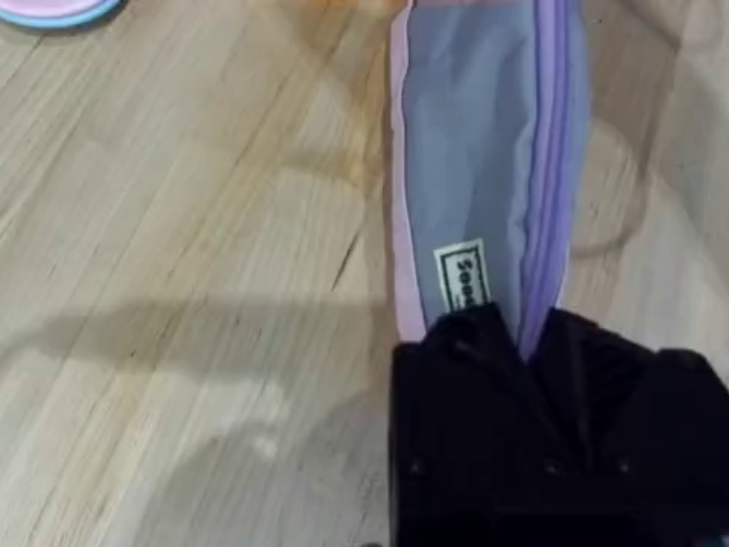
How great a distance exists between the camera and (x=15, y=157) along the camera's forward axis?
0.250m

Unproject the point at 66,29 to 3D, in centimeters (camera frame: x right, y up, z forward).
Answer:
(-14.1, 11.5, 26.7)

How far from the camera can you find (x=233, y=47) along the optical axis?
28.0cm

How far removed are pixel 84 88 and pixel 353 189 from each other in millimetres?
133

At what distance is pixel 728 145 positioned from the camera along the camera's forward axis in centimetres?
32.2

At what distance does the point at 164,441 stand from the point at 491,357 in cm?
15.8

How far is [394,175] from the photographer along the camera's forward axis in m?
0.261

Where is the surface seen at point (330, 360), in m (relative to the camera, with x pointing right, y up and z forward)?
(-0.016, -0.040, 0.254)

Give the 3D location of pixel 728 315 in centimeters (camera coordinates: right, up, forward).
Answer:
(19.9, -2.3, 29.7)

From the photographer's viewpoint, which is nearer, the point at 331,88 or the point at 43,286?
the point at 43,286

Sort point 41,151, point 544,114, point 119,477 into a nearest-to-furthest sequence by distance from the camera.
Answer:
point 544,114 → point 119,477 → point 41,151

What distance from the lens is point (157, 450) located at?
23.4 cm

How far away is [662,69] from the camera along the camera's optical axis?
1.068ft

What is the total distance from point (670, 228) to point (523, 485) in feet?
0.827

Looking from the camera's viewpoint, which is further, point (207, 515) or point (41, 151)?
point (41, 151)

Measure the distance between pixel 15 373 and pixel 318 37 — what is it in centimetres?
21.1

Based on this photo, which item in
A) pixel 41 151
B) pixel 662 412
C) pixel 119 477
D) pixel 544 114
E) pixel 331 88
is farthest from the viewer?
pixel 331 88

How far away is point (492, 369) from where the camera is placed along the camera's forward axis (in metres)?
0.135

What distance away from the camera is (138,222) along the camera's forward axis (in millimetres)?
253

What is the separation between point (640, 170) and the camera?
30.7 cm

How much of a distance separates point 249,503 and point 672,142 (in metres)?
0.296

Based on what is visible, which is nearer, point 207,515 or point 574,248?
point 207,515
